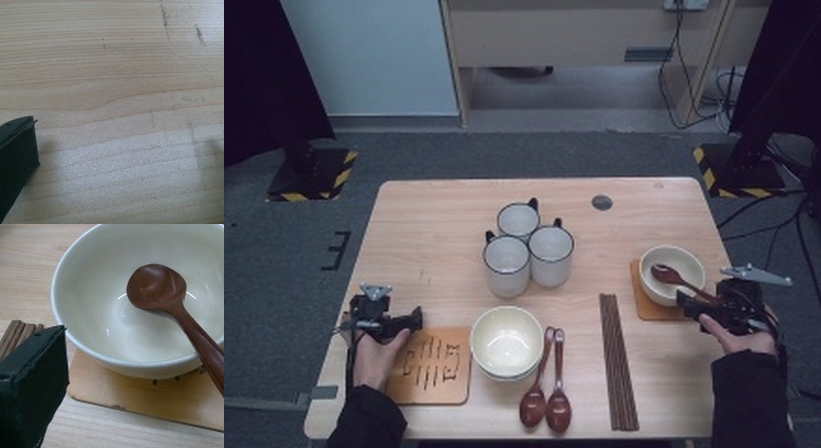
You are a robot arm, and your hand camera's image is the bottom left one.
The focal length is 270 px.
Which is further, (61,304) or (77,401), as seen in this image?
(77,401)

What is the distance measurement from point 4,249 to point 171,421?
257mm

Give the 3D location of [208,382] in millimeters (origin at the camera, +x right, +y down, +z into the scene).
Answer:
(68, 33, 180)

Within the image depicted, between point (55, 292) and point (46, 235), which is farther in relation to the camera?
point (46, 235)

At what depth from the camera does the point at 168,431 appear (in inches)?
6.87

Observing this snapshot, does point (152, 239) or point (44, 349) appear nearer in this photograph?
point (44, 349)

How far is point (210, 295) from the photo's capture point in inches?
7.47

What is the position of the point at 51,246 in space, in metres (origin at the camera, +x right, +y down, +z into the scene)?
(-0.065, -0.098, 0.291)

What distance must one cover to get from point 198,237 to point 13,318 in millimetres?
176

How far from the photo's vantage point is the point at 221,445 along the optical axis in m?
0.16

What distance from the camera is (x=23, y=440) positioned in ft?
0.23

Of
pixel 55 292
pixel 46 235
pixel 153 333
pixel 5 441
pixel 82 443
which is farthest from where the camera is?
pixel 46 235

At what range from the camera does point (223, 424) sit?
16.6 centimetres

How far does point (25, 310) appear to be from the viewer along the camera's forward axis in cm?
25.4

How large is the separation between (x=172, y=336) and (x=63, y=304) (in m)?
0.09

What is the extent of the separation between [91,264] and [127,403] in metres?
0.10

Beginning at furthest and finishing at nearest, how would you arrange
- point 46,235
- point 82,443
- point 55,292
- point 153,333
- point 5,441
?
1. point 46,235
2. point 153,333
3. point 82,443
4. point 55,292
5. point 5,441

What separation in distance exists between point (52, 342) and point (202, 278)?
0.14m

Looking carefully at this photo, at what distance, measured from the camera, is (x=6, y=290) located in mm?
273

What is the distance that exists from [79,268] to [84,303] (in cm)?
2.5

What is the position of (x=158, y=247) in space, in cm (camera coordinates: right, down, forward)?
(3.6, -6.8, 19.8)

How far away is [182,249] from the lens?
0.627 ft

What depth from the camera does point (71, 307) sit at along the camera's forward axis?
17.3 centimetres
